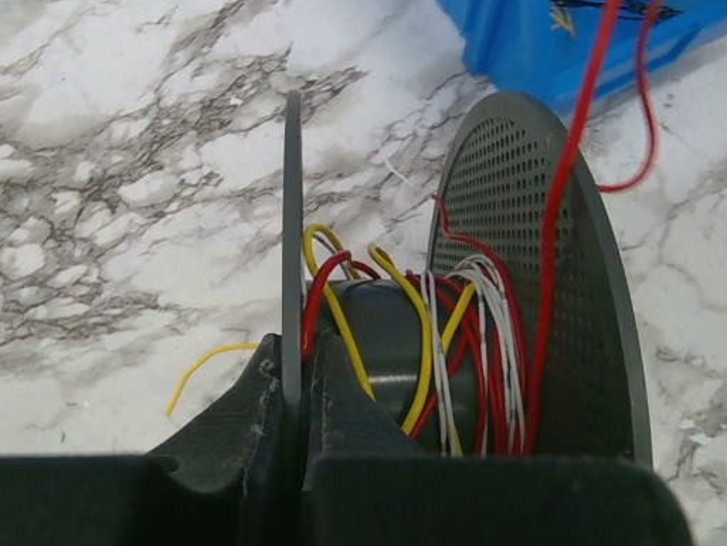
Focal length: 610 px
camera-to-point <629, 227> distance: 39 centimetres
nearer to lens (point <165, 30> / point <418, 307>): Point <418, 307>
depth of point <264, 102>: 41 centimetres
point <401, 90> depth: 42 centimetres
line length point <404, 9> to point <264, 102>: 12 centimetres
